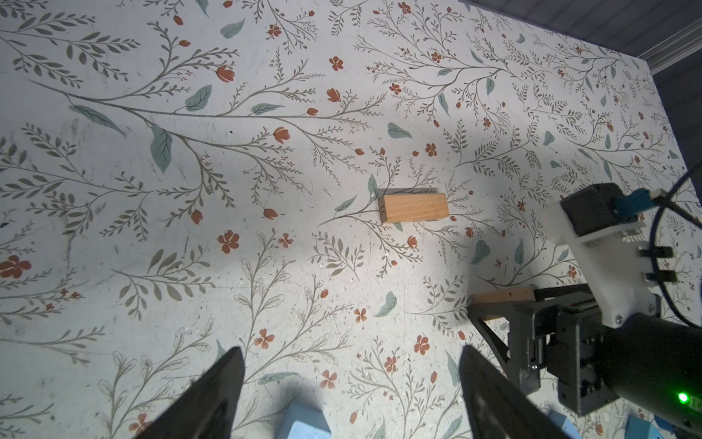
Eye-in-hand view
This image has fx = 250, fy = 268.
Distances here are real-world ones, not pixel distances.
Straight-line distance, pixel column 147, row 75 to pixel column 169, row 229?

13.0cm.

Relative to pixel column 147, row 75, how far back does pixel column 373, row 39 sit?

9.1cm.

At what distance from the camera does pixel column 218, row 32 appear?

24.3cm.

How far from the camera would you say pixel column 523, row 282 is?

29.5cm.

